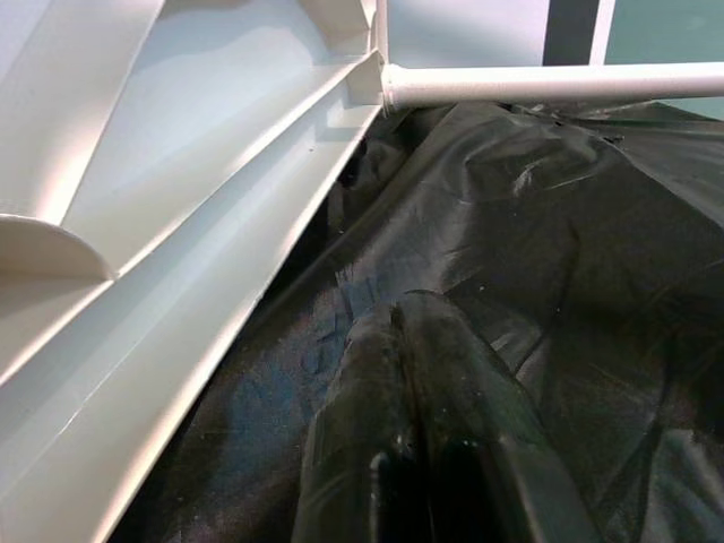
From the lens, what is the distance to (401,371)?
2.75 inches

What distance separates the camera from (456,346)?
7.0 centimetres

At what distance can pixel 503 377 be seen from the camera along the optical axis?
0.066m

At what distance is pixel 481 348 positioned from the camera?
0.071 meters

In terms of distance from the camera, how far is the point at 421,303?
0.274ft

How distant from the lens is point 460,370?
0.213 feet

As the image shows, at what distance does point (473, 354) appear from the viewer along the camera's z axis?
0.224 ft

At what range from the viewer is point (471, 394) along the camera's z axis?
0.061 meters

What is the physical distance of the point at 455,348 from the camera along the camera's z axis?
6.9 centimetres
